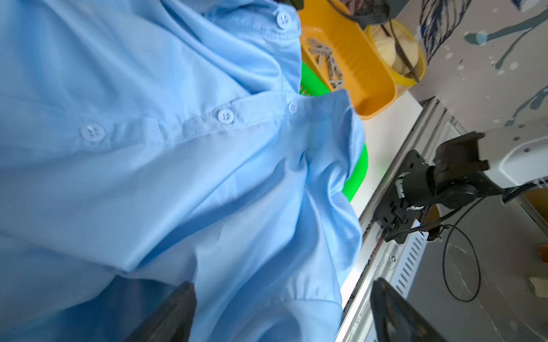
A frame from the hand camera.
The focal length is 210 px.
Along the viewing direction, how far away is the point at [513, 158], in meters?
0.242

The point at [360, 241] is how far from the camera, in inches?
7.0

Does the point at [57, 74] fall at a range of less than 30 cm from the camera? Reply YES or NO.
YES.

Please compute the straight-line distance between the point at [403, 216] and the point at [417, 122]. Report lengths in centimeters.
26.4

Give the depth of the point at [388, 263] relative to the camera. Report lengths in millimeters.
352

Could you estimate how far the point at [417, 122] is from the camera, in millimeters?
514

